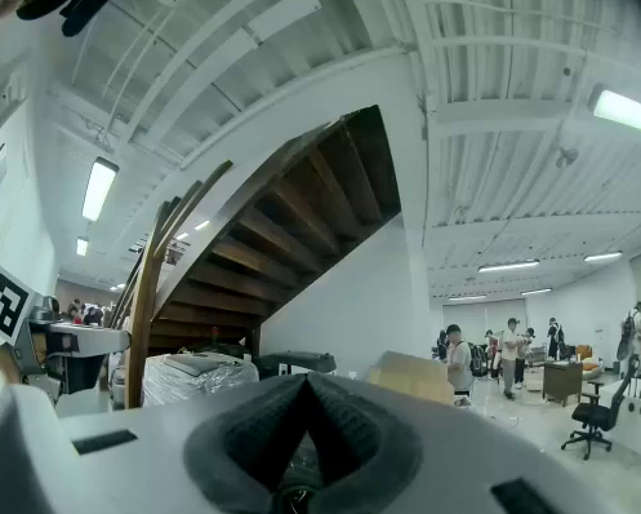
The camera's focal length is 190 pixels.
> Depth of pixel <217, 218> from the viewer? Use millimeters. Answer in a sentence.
The depth of pixel <217, 218> is 1116 mm.
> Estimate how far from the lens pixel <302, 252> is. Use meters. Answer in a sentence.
Measured from the camera, pixel <302, 252> is 1.727 m away.
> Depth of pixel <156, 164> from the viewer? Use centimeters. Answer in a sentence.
Pixel <156, 164> appears at a camera distance of 131.4 cm.
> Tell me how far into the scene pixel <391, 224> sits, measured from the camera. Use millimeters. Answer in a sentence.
From where the picture was taken, pixel <391, 224> is about 2002 mm away.
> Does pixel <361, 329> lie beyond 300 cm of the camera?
No
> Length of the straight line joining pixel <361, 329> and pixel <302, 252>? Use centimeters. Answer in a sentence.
Between pixel <361, 329> and pixel <302, 252>, the distance is 93.7 cm.
